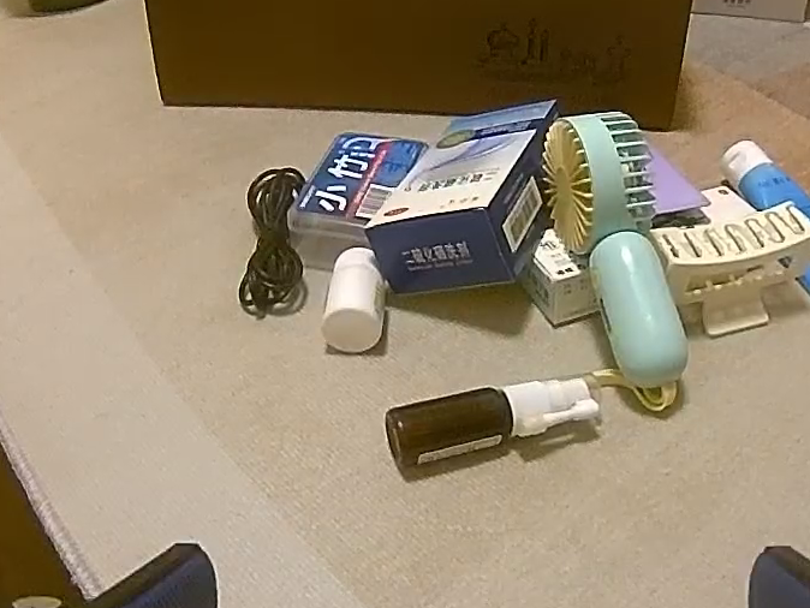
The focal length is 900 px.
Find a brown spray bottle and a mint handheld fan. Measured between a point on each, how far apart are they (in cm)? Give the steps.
Brown spray bottle: at (472, 424), depth ≈ 35.0 cm
Mint handheld fan: at (623, 256), depth ≈ 38.1 cm
Gap across the image ≈ 9.4 cm
Depth gap = 38.1 - 35.0 = 3.1 cm
Straight-line distance = √(gap across the image² + depth gap²) = √(9.4² + 3.1²) = 9.9 cm
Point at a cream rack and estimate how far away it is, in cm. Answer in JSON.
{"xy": [737, 262], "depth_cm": 40.0}
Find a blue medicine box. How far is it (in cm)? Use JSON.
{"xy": [466, 226], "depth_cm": 38.2}
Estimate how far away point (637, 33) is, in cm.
50.7
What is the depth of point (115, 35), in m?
0.640
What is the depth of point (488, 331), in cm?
41.6
